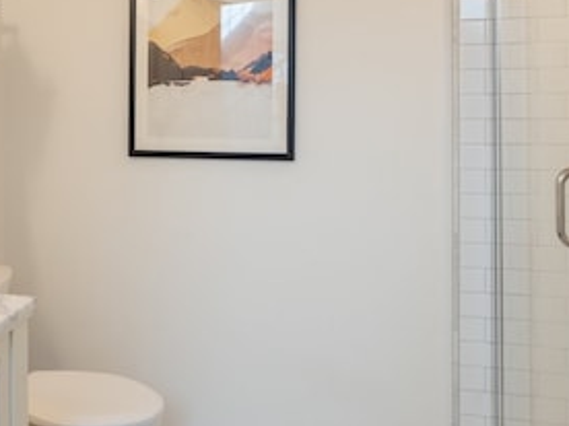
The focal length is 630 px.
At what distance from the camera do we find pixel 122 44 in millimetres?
2136

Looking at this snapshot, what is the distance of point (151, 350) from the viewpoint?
2.28 metres

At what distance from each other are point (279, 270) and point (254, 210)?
217mm

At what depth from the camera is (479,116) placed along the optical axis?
2.13 meters

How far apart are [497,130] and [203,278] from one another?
1058mm

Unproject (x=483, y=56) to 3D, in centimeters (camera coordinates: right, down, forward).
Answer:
(60, -50, 210)

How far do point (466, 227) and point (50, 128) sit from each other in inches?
56.9

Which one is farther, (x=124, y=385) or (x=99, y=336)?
(x=99, y=336)

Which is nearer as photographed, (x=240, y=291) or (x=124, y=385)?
(x=124, y=385)

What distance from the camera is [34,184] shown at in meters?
2.22

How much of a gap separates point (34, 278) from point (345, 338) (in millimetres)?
1121

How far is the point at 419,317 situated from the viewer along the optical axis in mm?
2235

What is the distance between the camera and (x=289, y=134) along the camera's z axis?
84.2 inches

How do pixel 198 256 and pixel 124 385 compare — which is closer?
pixel 124 385

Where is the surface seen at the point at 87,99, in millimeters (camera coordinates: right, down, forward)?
(-711, -408, 2170)

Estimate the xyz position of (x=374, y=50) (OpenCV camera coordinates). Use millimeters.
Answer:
(283, -537, 2119)

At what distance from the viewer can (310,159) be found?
217 cm

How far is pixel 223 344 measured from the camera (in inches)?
89.5

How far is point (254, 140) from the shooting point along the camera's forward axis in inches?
84.7

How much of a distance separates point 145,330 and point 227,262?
1.29 feet

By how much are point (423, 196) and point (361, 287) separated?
356 mm
